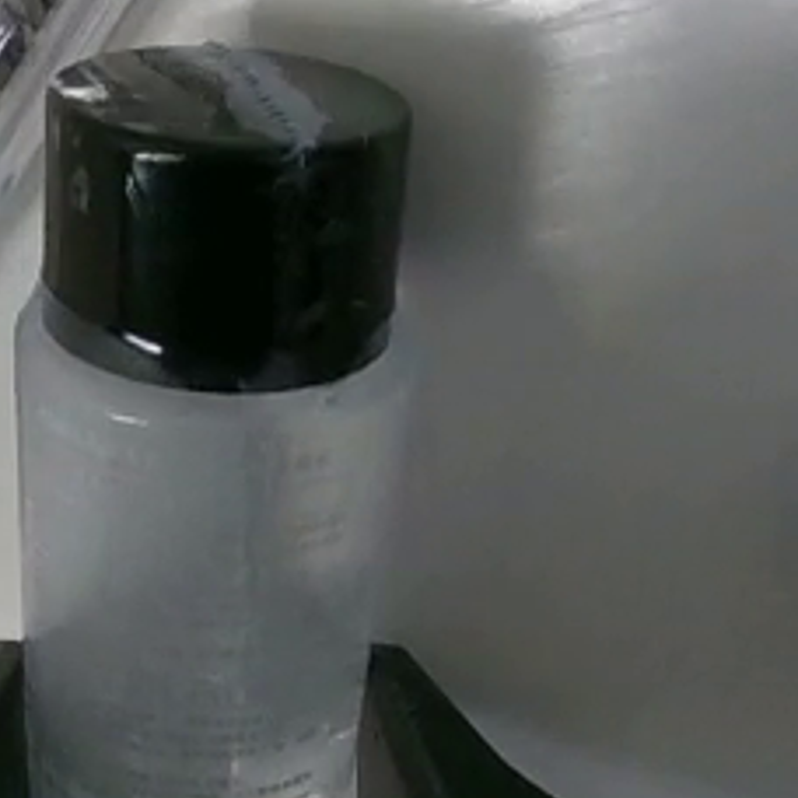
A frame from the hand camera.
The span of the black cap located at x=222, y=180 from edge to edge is 2.8 cm.
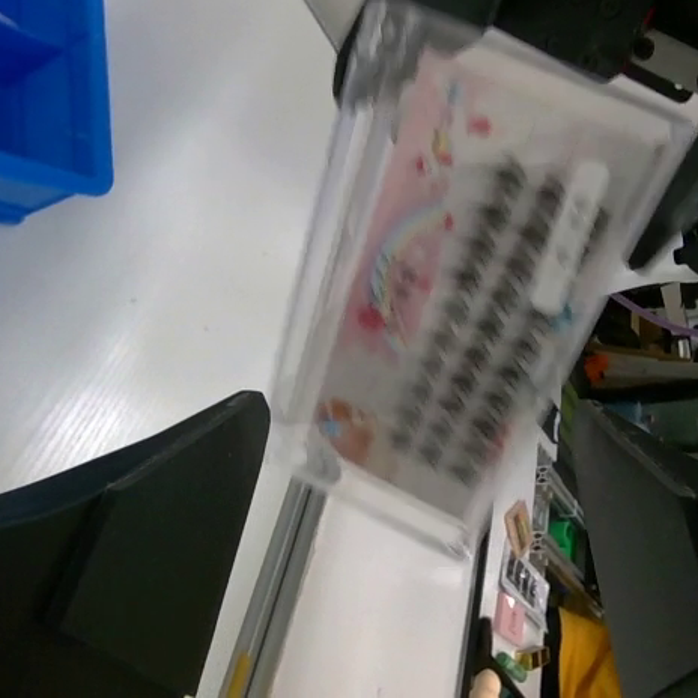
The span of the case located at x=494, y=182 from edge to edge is 6.5 cm.
